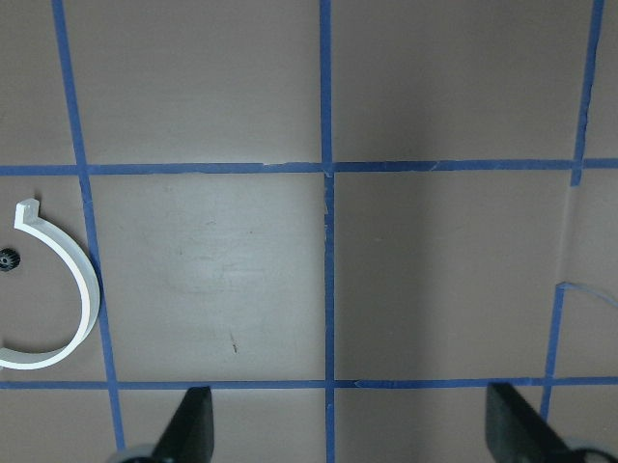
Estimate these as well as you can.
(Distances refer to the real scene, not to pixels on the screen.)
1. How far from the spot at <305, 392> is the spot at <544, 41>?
around 42.1 cm
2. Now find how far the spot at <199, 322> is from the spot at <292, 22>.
around 31.1 cm
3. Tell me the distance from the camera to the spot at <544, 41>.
around 40.3 cm
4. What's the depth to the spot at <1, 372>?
around 49.2 cm
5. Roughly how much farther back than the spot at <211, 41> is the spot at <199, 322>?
around 7.0 cm
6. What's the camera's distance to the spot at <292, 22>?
around 40.1 cm
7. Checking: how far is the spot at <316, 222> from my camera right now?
around 44.7 cm
